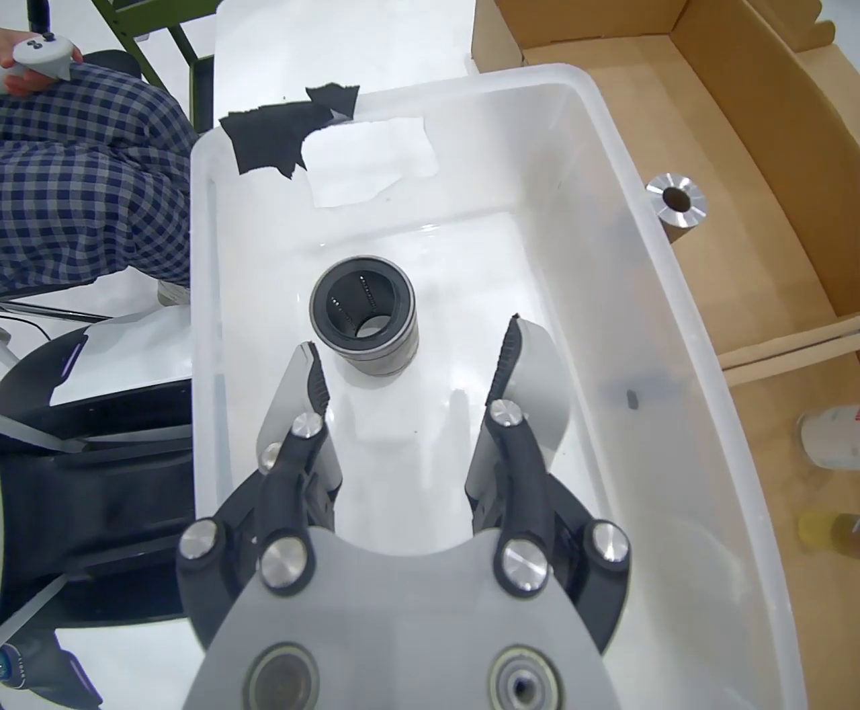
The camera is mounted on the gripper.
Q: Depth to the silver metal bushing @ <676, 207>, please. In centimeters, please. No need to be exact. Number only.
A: 19
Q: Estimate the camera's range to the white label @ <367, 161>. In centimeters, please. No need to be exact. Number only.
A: 18
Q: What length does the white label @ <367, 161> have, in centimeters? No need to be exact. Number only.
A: 7
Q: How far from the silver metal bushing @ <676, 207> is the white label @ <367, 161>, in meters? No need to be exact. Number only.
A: 0.19
